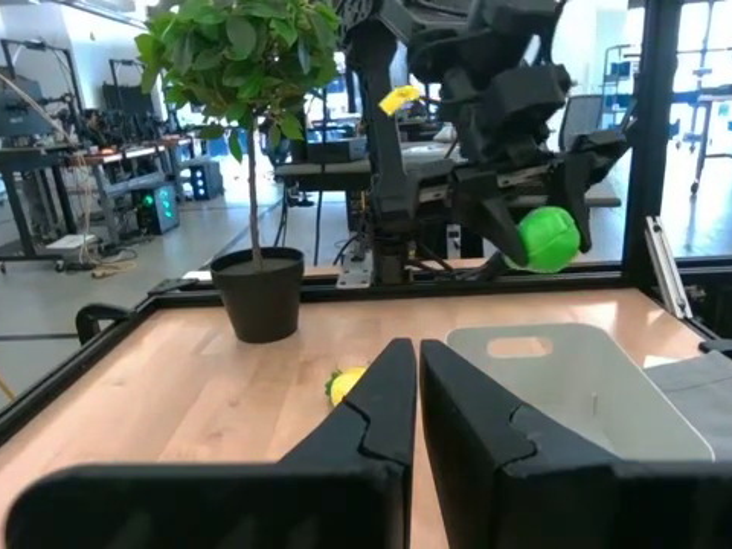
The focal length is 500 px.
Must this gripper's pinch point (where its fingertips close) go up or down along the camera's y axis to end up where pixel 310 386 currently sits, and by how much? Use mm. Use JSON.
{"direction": "down", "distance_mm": 98}

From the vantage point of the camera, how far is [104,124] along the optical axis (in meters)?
4.55

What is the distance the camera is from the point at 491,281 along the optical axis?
0.72 meters

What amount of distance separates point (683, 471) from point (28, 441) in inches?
22.11

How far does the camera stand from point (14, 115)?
3766mm

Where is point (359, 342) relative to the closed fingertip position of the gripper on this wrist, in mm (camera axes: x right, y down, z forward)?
(-20, 64, 501)

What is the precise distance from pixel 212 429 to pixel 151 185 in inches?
189.43

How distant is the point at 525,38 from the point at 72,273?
4247mm

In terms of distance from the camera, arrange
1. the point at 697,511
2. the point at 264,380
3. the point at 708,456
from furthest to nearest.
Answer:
the point at 264,380 > the point at 708,456 > the point at 697,511

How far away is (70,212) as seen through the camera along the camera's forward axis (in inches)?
172.05

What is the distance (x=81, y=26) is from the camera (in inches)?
191.83

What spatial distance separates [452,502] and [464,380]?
0.02 m

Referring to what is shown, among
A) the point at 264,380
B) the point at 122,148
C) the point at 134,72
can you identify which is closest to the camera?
the point at 264,380

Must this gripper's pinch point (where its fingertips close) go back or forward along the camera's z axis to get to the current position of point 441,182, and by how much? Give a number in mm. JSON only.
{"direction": "forward", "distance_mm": 289}

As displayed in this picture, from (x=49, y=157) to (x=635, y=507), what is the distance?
182.53 inches

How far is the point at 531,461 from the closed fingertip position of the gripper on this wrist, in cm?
5.3

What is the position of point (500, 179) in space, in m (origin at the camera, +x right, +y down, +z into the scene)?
(0.112, -0.079, 0.408)

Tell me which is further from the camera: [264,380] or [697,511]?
[264,380]

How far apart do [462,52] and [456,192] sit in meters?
0.13

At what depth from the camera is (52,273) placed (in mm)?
3932

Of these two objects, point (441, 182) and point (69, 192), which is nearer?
point (441, 182)

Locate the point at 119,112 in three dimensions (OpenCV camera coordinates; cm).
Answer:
(-231.1, -152.5, 466.0)

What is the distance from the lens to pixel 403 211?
70.6cm

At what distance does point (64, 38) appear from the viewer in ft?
16.01

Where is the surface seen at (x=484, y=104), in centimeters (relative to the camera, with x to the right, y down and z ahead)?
(9.6, -13.7, 39.8)

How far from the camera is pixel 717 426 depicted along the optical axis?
397mm

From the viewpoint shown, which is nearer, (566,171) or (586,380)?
(566,171)
